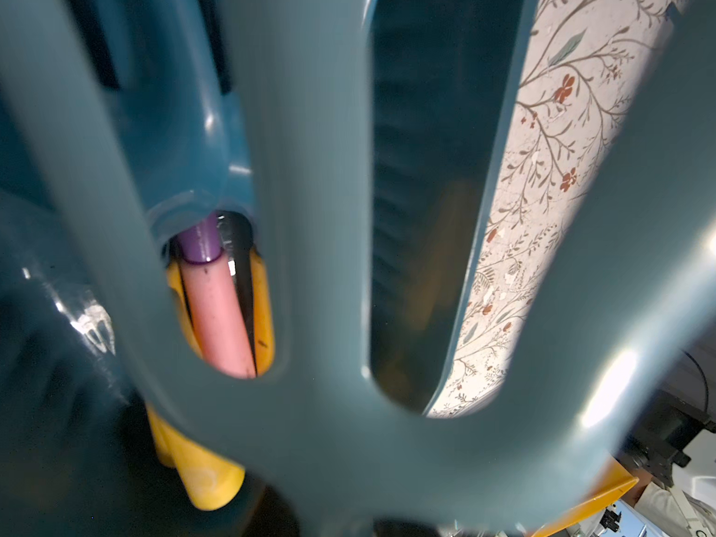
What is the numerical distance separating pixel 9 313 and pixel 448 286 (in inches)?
6.09

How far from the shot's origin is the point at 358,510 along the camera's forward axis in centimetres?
6.4

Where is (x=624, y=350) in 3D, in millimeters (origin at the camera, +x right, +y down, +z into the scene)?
(60, 17, 76)

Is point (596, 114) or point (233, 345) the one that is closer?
point (233, 345)

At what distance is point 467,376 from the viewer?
0.341m

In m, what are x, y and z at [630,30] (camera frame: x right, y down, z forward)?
(0.172, -0.142, 0.211)

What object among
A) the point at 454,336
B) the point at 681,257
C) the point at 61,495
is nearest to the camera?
the point at 681,257

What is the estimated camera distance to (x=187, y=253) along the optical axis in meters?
0.106

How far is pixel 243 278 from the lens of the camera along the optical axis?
131mm

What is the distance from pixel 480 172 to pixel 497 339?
27.1cm

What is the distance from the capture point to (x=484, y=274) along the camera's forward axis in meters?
0.263

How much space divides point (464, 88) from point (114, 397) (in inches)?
7.27

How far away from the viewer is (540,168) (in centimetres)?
23.2

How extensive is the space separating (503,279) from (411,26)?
0.730 feet

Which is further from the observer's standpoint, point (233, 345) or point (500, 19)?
point (233, 345)

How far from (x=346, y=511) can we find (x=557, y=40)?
0.768 feet

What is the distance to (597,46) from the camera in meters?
0.203

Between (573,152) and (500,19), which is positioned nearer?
(500,19)

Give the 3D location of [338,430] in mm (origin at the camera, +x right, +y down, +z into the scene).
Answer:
(-5, 35, 73)

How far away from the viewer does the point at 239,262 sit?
12.8 cm

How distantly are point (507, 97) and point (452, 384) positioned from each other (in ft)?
0.946

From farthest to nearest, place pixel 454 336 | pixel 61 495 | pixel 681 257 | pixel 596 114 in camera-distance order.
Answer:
pixel 596 114 > pixel 454 336 > pixel 61 495 > pixel 681 257

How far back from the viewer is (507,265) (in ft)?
0.898
